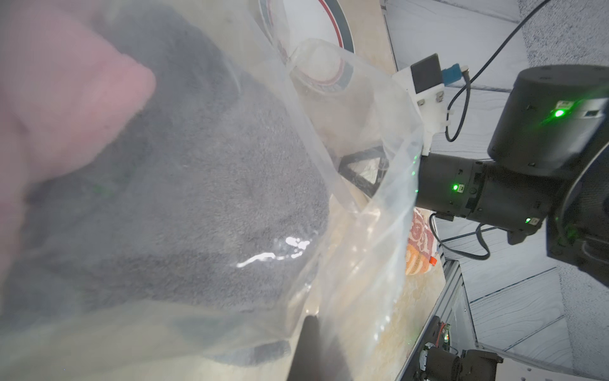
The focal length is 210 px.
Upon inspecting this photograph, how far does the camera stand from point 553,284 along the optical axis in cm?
55.6

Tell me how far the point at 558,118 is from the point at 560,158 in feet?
0.094

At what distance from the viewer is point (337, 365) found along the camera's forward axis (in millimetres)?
66

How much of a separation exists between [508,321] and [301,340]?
2.899 feet

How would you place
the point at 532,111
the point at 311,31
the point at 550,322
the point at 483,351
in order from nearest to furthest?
the point at 532,111 < the point at 311,31 < the point at 483,351 < the point at 550,322

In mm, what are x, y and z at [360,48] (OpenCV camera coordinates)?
(103, -276, 424)

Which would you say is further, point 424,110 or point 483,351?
point 483,351

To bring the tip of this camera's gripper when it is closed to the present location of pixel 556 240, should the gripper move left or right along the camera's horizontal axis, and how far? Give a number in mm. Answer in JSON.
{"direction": "right", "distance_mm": 191}

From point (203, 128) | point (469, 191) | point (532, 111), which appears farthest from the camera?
point (469, 191)

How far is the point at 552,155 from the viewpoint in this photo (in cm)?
16.1

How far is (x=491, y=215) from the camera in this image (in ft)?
0.630

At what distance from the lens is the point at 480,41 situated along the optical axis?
45.6 cm

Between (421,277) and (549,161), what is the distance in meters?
0.405

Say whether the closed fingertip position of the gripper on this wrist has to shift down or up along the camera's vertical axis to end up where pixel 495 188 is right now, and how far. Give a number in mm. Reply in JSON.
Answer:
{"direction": "up", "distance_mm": 57}

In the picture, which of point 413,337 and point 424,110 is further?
point 413,337

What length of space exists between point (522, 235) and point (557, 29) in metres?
0.479

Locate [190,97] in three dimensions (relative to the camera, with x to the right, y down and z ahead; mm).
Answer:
(-73, -57, 131)

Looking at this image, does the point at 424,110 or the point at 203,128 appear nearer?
the point at 203,128

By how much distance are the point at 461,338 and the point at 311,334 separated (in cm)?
79.0

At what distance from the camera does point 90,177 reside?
0.339ft

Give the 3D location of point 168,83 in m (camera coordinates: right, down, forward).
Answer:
(-0.083, -0.063, 0.126)

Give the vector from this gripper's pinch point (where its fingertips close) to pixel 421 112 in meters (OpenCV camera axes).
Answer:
(0.113, -0.129, 0.119)

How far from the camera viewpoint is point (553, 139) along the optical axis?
15.8 cm

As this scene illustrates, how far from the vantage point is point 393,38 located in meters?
0.542

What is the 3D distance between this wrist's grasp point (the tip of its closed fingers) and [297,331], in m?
0.112

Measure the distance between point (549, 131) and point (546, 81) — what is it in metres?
0.034

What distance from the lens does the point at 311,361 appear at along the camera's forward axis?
67 mm
